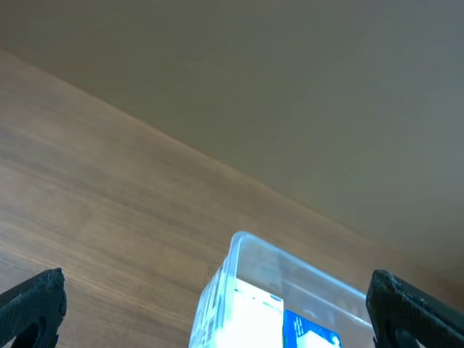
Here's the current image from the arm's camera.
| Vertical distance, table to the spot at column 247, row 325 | 4.3 cm |
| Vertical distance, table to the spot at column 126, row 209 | 0.0 cm |
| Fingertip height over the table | 21.8 cm |
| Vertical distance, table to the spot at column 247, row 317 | 4.4 cm |
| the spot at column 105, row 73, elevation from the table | 5.3 cm |
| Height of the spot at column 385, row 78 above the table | 29.6 cm |
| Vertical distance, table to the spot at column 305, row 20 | 30.2 cm |
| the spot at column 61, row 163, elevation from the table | 0.0 cm |
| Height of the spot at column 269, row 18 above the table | 27.7 cm |
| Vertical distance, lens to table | 28.8 cm |
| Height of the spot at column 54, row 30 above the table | 8.1 cm |
